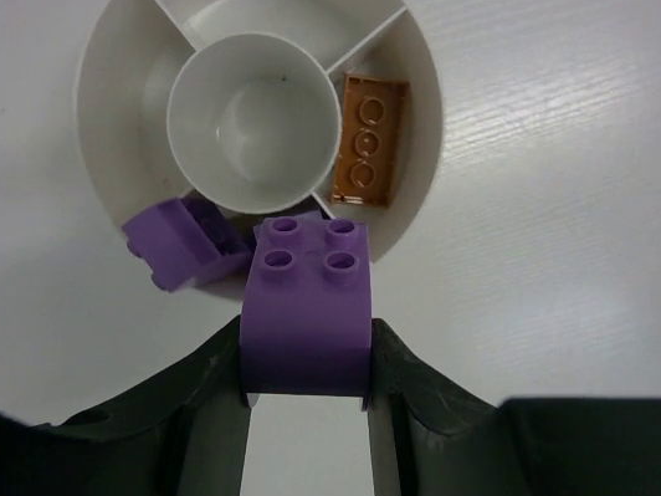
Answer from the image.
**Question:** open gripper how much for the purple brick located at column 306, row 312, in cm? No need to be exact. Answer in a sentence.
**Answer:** The purple brick located at column 306, row 312 is roughly 3cm across.

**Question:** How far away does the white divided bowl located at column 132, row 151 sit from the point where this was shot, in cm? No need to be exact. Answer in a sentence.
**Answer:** Measured from the camera, the white divided bowl located at column 132, row 151 is 25cm away.

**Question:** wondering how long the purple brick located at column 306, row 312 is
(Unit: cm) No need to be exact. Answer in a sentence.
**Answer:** The physical length of the purple brick located at column 306, row 312 comes to roughly 5cm.

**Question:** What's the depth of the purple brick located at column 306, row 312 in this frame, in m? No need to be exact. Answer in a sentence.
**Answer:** The estimated depth of the purple brick located at column 306, row 312 from the camera is 0.13m.

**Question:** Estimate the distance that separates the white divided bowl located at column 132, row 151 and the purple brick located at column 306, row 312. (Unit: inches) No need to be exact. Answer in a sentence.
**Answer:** distance from the white divided bowl located at column 132, row 151 to the purple brick located at column 306, row 312 is roughly 7in

